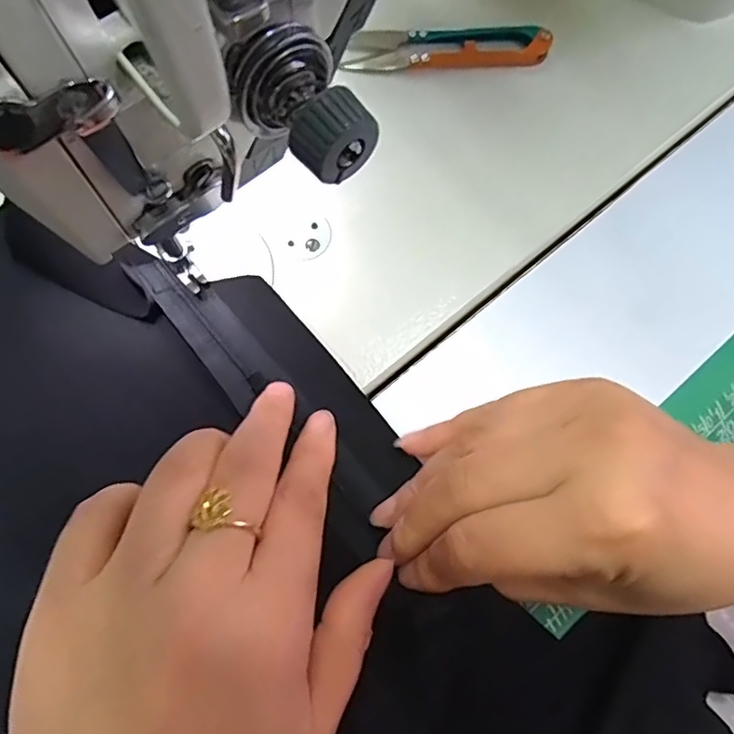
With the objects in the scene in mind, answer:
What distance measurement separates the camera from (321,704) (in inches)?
6.60

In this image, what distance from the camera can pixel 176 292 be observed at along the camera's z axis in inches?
9.45

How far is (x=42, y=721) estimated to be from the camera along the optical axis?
0.488 ft

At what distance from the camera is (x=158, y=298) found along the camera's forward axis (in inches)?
9.22

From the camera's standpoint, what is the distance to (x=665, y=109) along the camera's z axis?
0.944 feet

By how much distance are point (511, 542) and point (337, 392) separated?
0.094m

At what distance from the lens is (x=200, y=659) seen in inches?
5.81

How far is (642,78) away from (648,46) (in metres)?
0.016

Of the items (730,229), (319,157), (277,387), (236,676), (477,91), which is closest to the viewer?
(319,157)

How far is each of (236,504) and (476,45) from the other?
241mm

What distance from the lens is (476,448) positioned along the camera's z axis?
0.607ft

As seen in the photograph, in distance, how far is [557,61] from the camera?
284 millimetres

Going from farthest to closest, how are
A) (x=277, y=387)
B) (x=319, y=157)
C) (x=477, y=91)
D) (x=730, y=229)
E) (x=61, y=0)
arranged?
(x=730, y=229)
(x=477, y=91)
(x=277, y=387)
(x=319, y=157)
(x=61, y=0)

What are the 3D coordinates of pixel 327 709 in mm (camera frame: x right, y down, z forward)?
(-12, 100, 169)

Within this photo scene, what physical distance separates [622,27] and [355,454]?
251 millimetres

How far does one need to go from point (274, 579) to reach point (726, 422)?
0.196 meters

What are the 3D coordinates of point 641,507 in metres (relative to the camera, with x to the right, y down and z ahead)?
(0.072, 0.037, 0.151)

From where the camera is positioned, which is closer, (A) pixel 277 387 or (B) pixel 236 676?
(B) pixel 236 676

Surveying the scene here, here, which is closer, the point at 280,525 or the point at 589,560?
the point at 589,560

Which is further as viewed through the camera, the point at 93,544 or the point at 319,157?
the point at 93,544

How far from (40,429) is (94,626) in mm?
107

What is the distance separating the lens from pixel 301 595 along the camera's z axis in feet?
0.558

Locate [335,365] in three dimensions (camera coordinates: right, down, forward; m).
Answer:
(-0.013, -0.001, 0.233)
